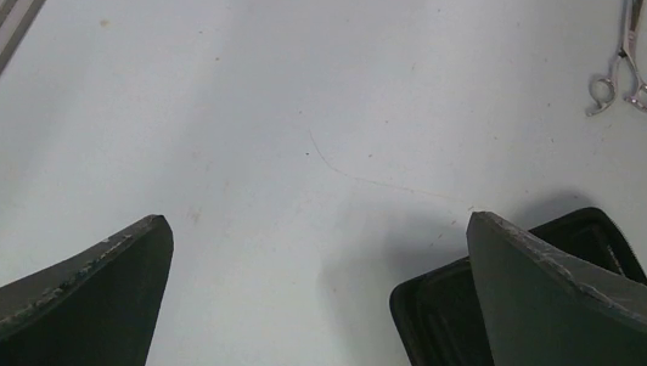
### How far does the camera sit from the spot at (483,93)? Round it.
around 0.44 m

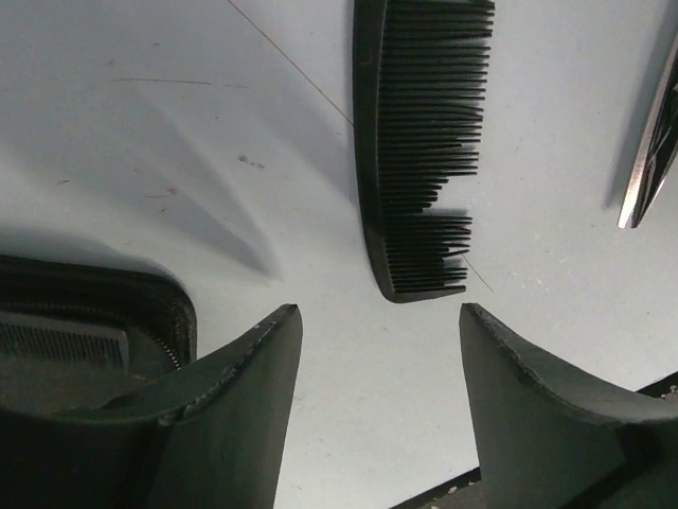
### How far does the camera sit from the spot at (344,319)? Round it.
around 0.17 m

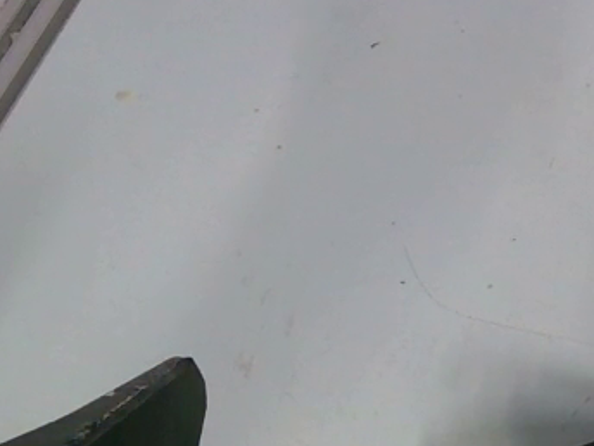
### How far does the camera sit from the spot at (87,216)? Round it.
around 0.41 m

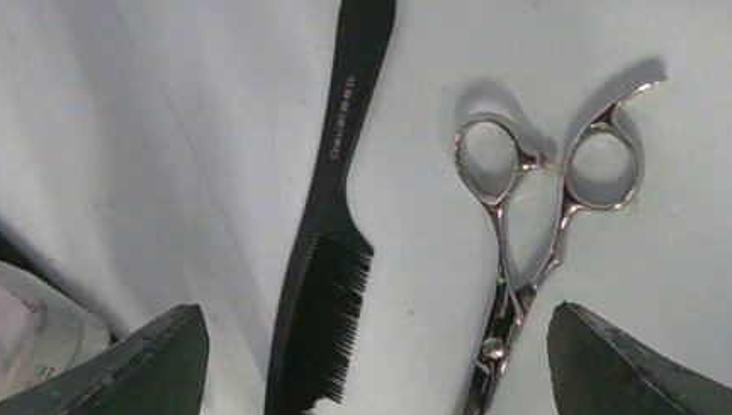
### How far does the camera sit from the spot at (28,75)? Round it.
around 0.35 m

